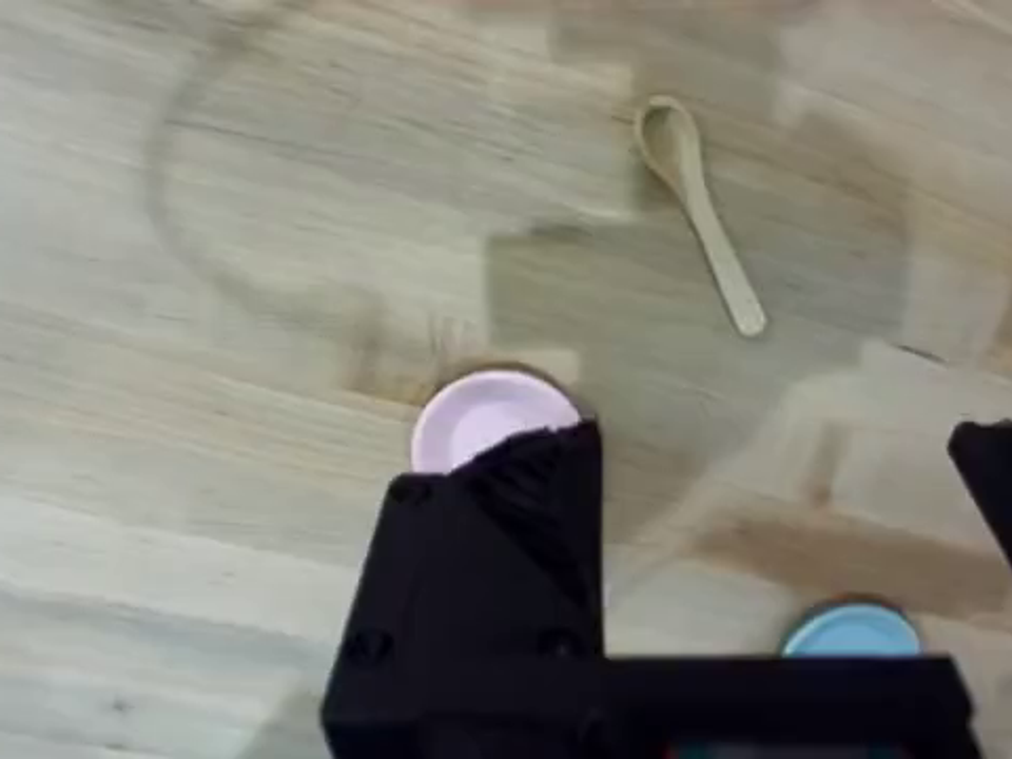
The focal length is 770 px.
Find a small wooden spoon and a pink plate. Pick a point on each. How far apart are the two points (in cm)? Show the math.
Small wooden spoon: at (665, 125), depth: about 31.9 cm
Pink plate: at (496, 403), depth: about 34.7 cm
Gap across the image: about 13.8 cm
Depth gap = 34.7 - 31.9 = 2.8 cm
Total distance = sqrt(gap across the image^2 + depth gap^2) = sqrt(13.8^2 + 2.8^2) = 14.1 cm
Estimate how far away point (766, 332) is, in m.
0.355
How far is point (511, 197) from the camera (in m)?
0.322
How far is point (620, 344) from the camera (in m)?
0.349
